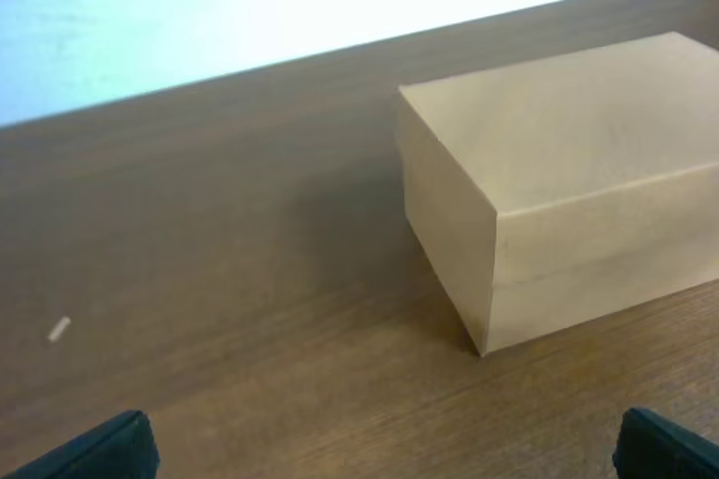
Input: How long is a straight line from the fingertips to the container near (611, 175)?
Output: About 164 millimeters
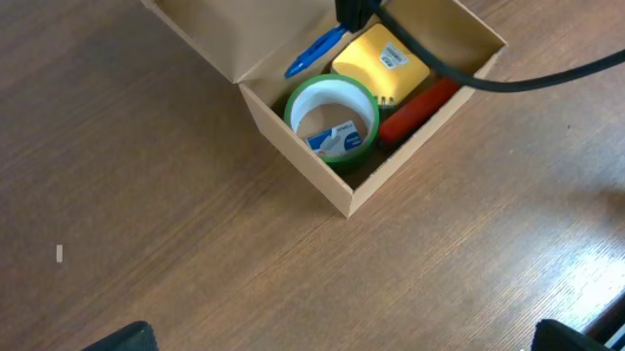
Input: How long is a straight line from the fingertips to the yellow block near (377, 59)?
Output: About 364 millimeters
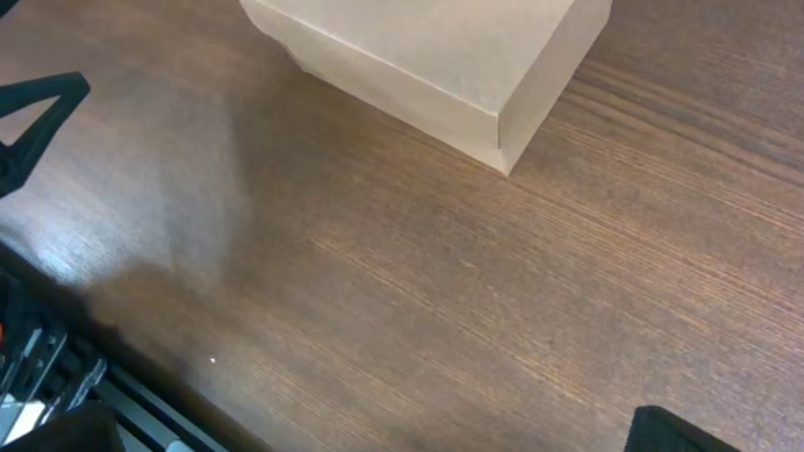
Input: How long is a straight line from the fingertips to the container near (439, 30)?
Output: About 251 millimeters
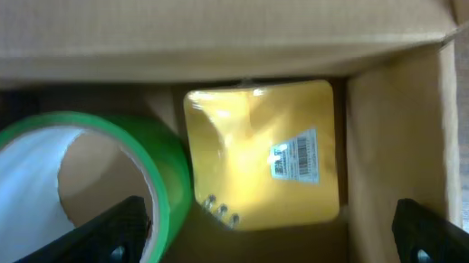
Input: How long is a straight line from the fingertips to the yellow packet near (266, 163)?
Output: About 61 millimeters
